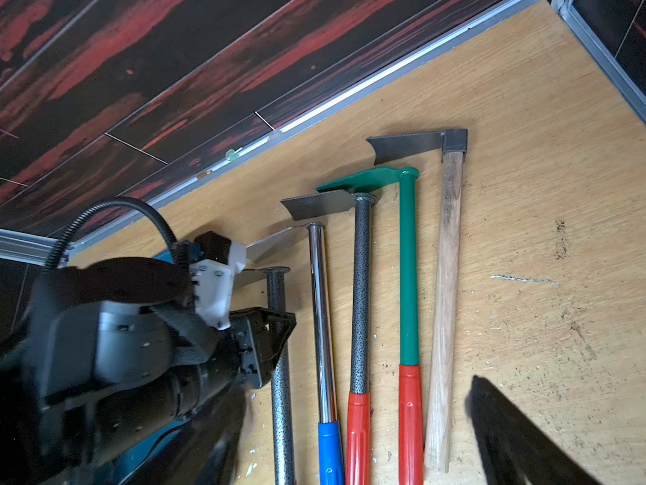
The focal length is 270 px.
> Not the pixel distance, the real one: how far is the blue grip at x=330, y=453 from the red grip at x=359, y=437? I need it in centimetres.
4 centimetres
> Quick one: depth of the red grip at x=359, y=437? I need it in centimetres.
30 centimetres
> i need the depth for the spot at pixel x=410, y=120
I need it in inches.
16 inches
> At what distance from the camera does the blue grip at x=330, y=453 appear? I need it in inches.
12 inches
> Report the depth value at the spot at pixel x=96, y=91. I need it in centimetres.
43 centimetres
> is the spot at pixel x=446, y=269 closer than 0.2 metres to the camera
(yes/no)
No
